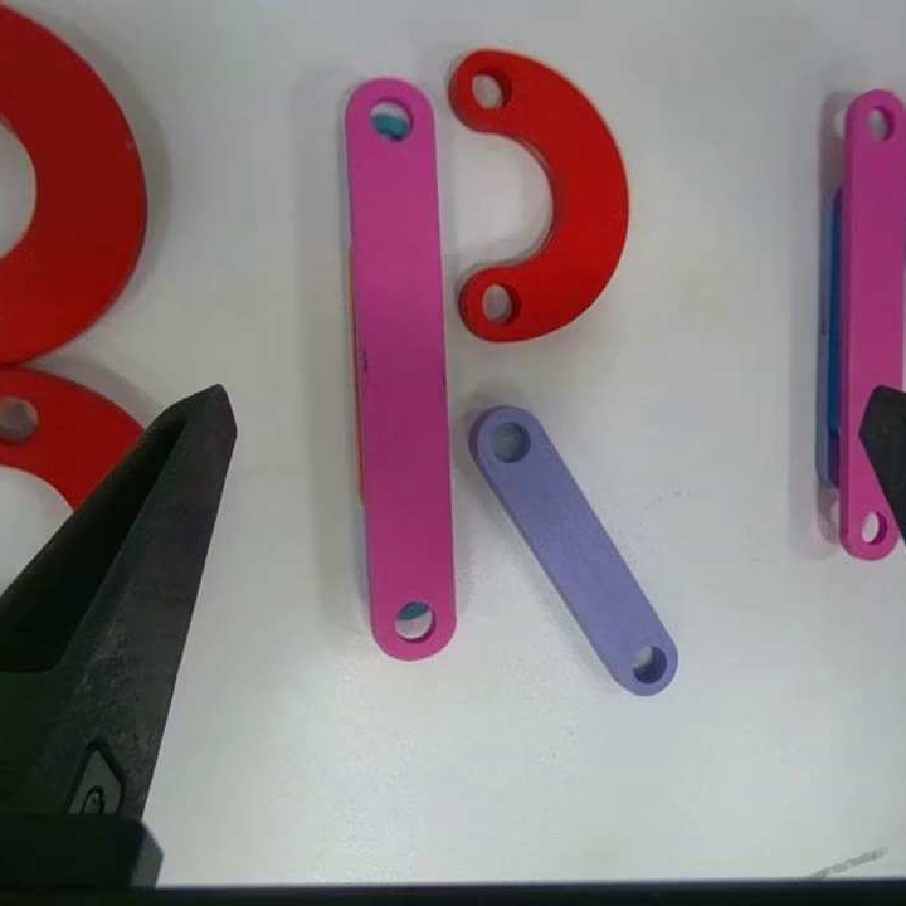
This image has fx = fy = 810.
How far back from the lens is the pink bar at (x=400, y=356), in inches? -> approx. 7.2 in
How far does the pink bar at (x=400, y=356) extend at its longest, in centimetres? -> approx. 13.0 cm
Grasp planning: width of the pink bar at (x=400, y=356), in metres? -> approx. 0.020 m
